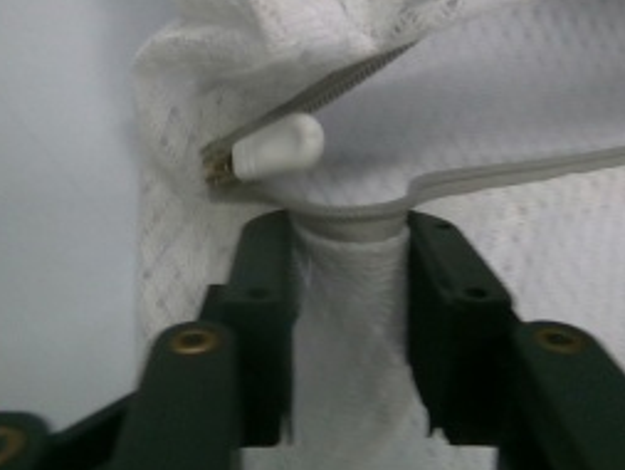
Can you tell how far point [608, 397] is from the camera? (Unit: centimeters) I'd estimate 5.7 cm.
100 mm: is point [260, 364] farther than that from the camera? no
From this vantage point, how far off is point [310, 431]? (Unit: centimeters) 10.7 cm or so.
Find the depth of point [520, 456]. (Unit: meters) Point [520, 456] sits about 0.065 m away.
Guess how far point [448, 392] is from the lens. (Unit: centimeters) It's roughly 7.2 cm from the lens.
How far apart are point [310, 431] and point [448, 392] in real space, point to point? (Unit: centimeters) Best guess: 4.4 cm.
